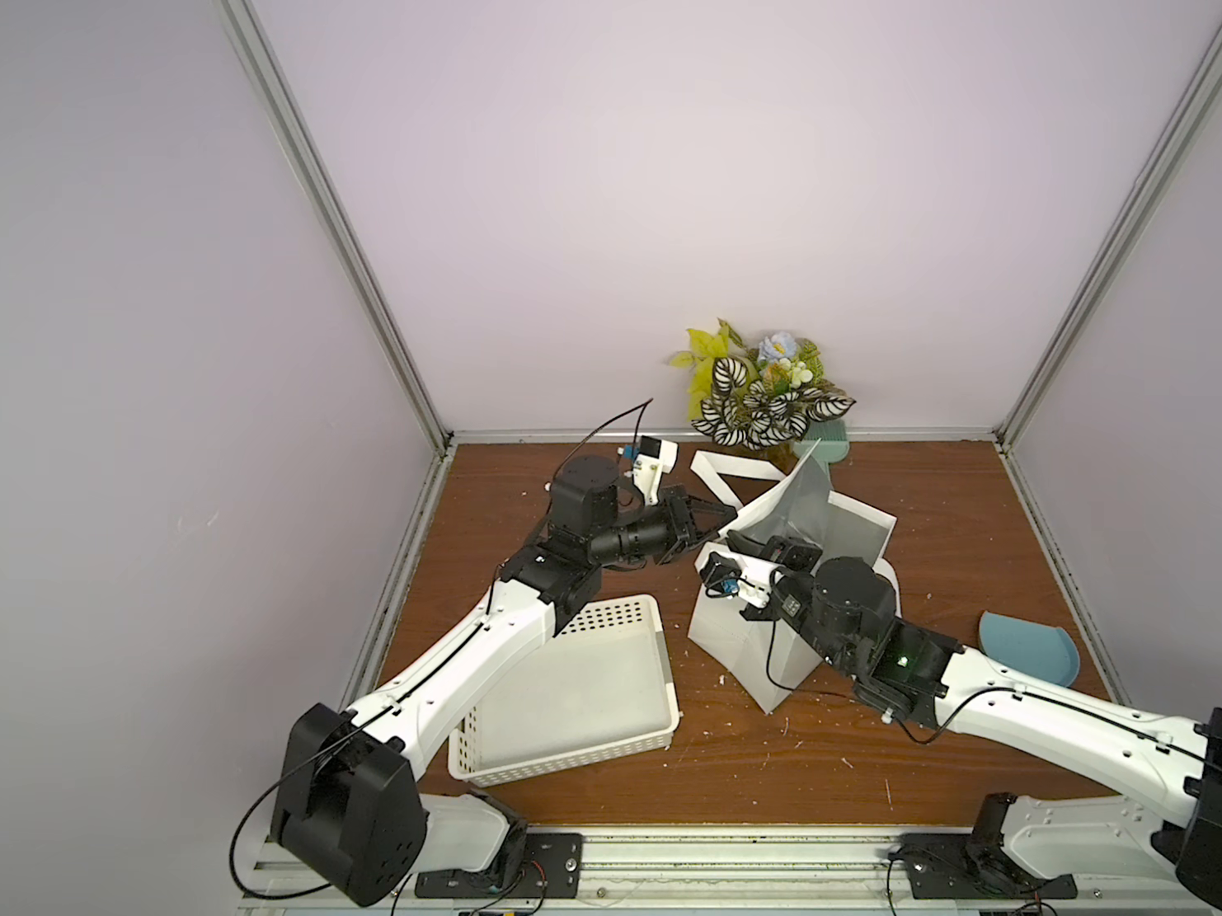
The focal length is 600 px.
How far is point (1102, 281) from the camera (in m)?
0.961
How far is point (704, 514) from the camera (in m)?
0.719
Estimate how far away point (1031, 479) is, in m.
1.210
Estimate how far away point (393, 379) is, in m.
1.114
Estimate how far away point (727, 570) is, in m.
0.591
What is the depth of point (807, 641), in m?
0.606
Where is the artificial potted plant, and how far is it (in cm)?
(765, 396), 94.7 cm
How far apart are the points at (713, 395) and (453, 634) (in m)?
0.561
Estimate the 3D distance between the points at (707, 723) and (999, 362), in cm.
84.5
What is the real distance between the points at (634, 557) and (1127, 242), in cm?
89.2
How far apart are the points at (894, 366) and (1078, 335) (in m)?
0.305
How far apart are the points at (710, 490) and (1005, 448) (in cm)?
80.9
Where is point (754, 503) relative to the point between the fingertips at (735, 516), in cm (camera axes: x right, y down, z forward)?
2.5, -1.5, 2.1
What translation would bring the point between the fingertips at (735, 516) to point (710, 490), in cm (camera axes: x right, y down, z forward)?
-3.0, -3.2, 3.0
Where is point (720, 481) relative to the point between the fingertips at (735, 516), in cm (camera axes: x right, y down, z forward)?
-1.7, -4.2, 4.5
